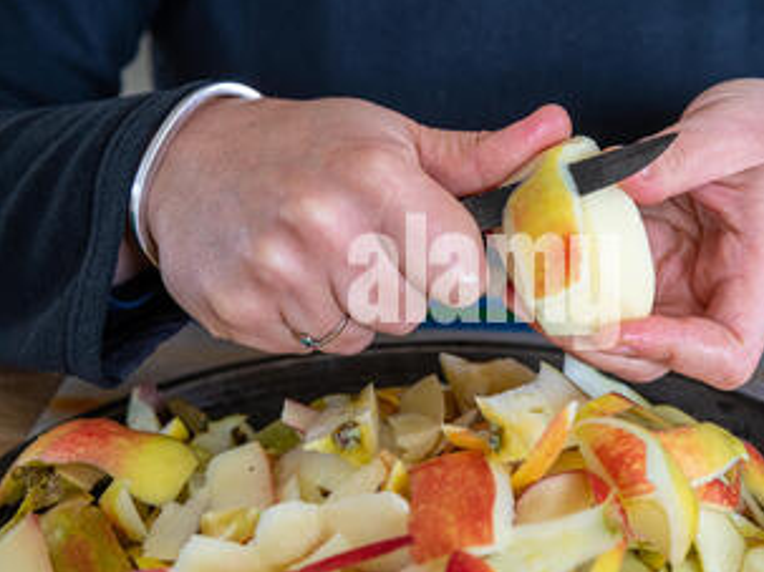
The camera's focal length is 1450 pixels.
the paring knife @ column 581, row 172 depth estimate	50.8cm
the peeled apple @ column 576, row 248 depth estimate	50.5cm
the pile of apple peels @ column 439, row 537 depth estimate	47.4cm
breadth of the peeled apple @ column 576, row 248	6.4cm
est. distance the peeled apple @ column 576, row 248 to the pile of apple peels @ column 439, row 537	11.1cm
